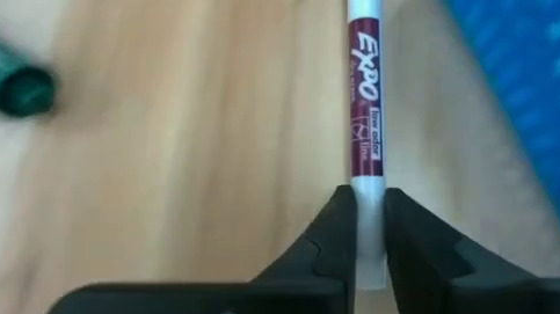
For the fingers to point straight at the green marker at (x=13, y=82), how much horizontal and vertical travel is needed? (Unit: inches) left 3.8, up 1.3
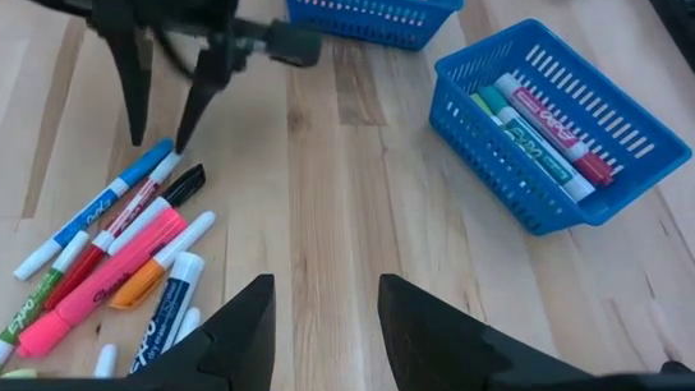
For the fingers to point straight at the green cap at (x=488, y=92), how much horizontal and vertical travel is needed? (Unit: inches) right 6.3, up 1.2
